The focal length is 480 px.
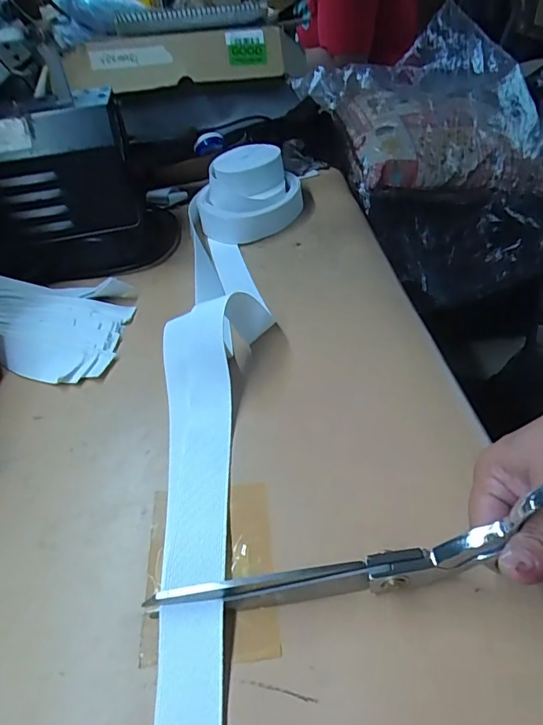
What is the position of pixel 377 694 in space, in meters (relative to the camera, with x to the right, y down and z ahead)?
(0.049, 0.152, 0.220)

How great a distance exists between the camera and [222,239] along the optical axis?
22.11 inches

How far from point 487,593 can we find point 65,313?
1.301 ft

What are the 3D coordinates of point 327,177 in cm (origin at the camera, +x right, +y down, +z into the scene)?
(7.8, -25.9, 67.0)

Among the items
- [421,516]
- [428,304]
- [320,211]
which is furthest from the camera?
[428,304]

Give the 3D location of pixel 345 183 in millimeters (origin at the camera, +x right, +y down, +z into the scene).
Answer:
(103, -248, 666)

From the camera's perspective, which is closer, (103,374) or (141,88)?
(103,374)

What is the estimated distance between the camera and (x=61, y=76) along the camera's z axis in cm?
46.4

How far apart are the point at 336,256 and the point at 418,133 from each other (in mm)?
280

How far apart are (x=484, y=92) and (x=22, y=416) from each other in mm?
703

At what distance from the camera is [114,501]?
0.311 m

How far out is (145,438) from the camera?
347 mm

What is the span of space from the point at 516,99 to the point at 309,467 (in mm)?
649

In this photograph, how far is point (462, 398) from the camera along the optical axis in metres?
0.354

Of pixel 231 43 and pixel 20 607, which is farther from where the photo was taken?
pixel 231 43

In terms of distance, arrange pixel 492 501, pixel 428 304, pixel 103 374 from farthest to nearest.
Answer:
pixel 428 304, pixel 103 374, pixel 492 501

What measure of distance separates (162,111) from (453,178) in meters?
0.400

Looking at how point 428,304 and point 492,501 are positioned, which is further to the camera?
point 428,304

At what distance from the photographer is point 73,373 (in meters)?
0.401

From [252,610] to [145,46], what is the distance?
2.146 ft

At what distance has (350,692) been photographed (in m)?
0.222

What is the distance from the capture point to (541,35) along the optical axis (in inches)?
81.60

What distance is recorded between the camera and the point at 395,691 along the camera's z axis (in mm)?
219
